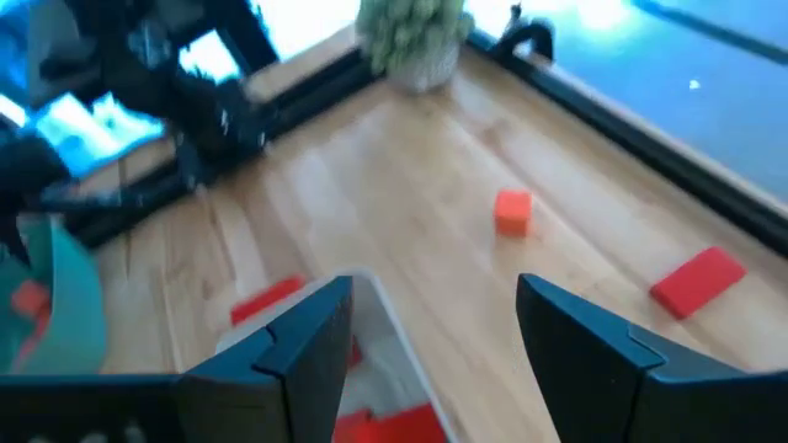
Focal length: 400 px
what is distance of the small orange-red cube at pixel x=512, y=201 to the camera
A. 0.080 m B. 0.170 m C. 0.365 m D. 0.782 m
C.

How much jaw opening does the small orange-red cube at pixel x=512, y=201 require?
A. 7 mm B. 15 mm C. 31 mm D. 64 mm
C.

